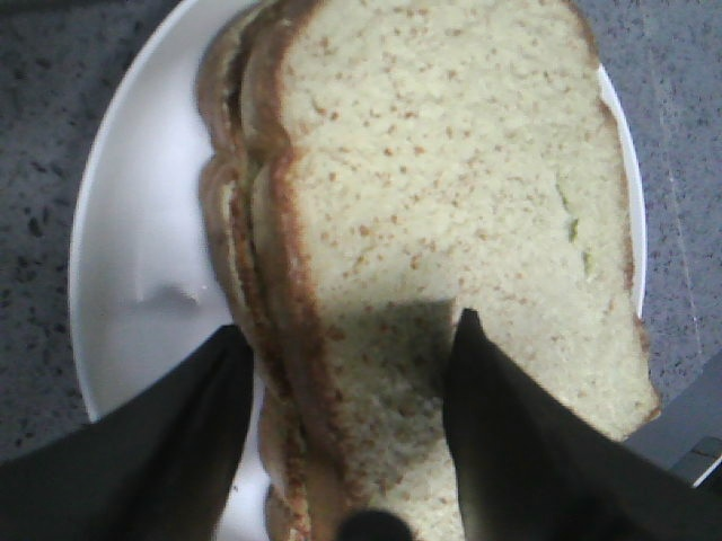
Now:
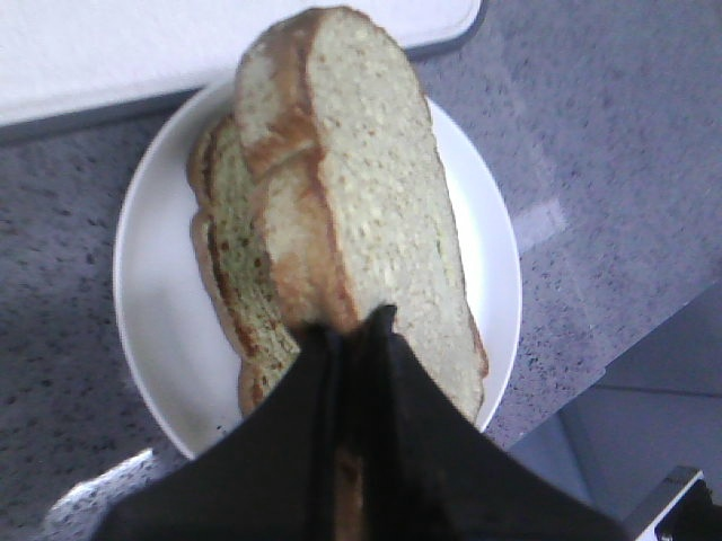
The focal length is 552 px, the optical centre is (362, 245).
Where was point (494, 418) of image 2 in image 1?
hidden
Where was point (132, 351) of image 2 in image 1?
[97, 395]
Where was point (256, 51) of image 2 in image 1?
moved
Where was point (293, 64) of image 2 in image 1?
moved
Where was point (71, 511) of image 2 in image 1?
out of view
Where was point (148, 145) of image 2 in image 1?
[136, 44]
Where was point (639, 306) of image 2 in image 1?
out of view
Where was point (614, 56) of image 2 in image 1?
out of view
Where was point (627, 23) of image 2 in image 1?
out of view
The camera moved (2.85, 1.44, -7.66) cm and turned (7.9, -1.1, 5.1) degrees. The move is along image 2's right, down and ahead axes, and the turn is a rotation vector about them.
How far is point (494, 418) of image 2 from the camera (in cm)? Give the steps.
In image 1: hidden, so can't triangulate
Estimated depth ≈ 27.9 cm
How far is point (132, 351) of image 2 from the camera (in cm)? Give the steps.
In image 1: (97, 395)
Lens distortion: small
With the camera's turn undone = (97, 395) rotated by (-7.9, 1.1, -5.1) degrees = (115, 503)
Shift in y = 503 - 351 = 152 px
Pixels from centre = 503 - 245 = 258 px
Depth = (focal length * move down - pixels from centre * move ahead) / shift = (552 * 1.44 - 258 * (-7.66)) / 152 = (794.88 - (-1976.28)) / 152 = 2771.16 / 152 = 18.2 cm
